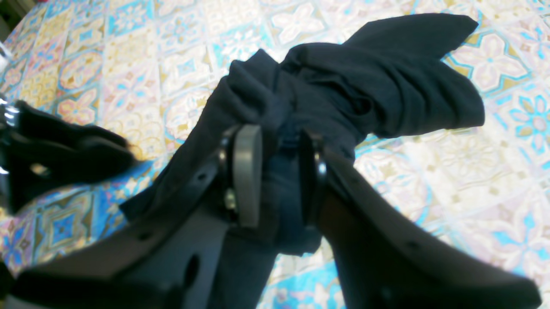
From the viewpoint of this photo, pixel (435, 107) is 23.1 centimeters away.
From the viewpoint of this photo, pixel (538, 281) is 18.2 centimeters away.
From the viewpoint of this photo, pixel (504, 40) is 27.2 centimeters away.
